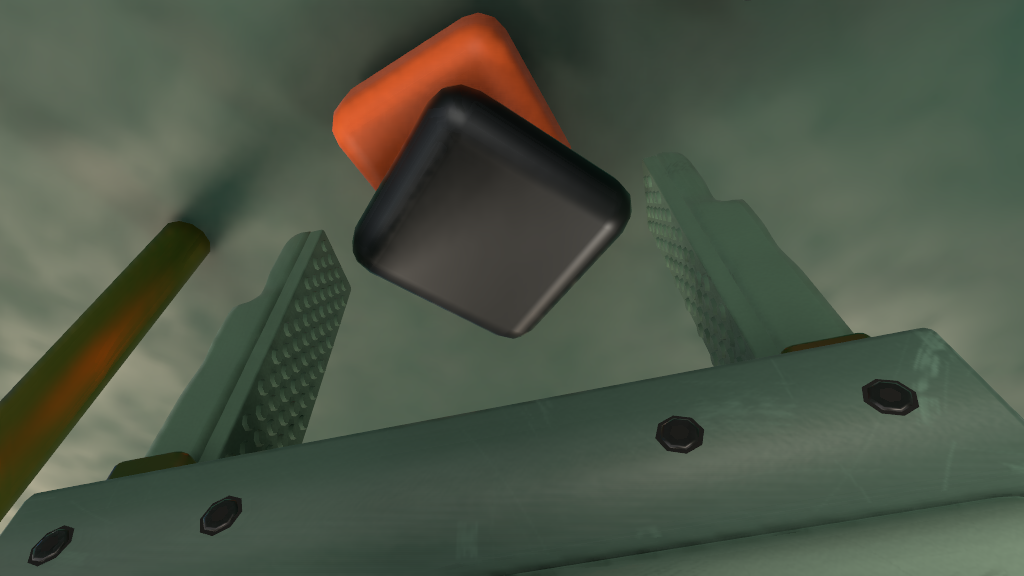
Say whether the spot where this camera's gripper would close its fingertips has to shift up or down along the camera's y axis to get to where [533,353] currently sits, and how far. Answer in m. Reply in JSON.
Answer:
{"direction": "down", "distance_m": 0.042}

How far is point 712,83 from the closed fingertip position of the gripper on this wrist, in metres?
0.075

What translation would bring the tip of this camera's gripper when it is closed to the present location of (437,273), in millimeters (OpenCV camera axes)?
(-13, 12, -1)

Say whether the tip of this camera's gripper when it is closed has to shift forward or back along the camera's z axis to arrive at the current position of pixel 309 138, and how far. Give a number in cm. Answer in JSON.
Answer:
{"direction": "forward", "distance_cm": 2.2}

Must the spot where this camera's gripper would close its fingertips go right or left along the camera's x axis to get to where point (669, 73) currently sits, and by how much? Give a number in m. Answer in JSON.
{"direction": "right", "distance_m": 0.050}

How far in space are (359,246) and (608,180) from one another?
6.5 cm

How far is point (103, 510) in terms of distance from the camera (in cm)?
6.8

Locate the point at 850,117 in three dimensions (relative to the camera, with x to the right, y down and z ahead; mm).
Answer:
(97, -49, 166)

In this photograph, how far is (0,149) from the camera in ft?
0.587

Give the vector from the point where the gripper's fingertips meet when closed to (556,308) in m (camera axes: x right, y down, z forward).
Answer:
(0.023, 0.024, 0.061)

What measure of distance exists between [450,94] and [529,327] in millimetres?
68

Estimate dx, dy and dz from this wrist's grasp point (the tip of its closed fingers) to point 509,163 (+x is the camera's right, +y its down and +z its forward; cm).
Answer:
(0.6, -1.2, -2.1)

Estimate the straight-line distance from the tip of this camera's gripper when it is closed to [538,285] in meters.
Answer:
0.020

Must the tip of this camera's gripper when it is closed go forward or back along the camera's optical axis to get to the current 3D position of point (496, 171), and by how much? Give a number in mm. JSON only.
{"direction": "back", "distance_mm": 20}

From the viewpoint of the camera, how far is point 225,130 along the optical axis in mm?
173

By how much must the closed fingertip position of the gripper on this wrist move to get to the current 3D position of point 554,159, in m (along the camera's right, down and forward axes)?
(0.016, -0.014, -0.018)

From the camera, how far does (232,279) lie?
20.8cm

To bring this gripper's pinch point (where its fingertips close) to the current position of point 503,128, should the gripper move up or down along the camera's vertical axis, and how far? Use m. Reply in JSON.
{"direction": "up", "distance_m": 0.020}

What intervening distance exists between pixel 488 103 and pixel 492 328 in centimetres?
6.2

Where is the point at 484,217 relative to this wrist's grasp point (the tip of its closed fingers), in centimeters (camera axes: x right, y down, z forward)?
(0.0, -0.1, -1.2)
